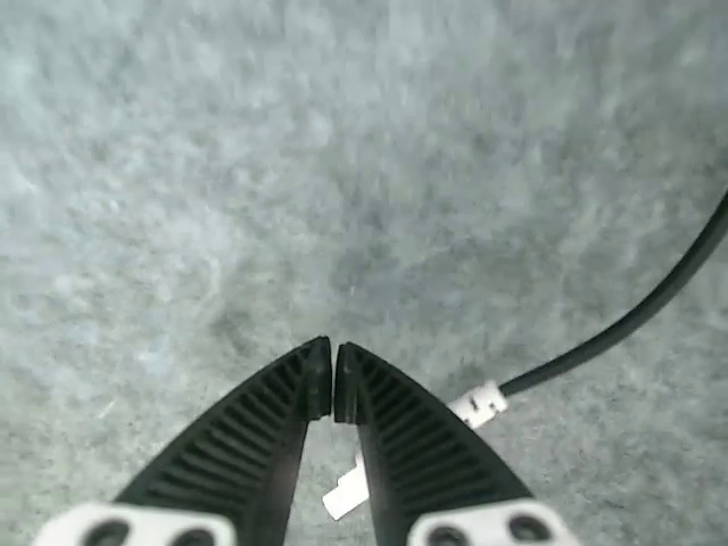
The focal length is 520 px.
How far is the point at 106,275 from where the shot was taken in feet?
0.447

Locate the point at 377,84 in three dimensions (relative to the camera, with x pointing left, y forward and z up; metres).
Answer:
(-0.004, 0.118, 0.042)

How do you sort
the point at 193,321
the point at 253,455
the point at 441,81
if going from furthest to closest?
the point at 193,321 > the point at 441,81 > the point at 253,455

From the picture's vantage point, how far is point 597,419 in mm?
147

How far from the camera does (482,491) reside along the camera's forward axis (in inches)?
3.22

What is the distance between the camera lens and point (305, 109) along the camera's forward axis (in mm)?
120

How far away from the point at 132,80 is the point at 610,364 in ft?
0.461

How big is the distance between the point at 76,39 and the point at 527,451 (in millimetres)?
158

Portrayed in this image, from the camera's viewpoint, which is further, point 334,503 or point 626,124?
point 334,503

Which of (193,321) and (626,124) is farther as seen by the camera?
(193,321)

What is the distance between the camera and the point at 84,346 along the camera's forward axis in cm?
14.4

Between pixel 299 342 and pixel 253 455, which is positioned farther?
pixel 299 342

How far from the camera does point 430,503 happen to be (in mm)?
81

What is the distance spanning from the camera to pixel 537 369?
0.142 meters

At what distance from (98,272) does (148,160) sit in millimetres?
34

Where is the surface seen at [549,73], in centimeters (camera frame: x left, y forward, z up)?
(-4.3, 11.6, 4.3)

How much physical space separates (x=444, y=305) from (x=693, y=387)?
0.241ft

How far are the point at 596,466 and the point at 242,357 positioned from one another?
108mm

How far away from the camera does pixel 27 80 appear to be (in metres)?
0.120

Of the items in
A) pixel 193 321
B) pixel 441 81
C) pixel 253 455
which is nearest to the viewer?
pixel 253 455

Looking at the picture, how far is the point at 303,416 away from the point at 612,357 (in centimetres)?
8.6

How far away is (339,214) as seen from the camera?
129 mm

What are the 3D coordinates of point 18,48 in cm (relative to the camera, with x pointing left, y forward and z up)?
(7.7, 11.7, 5.0)
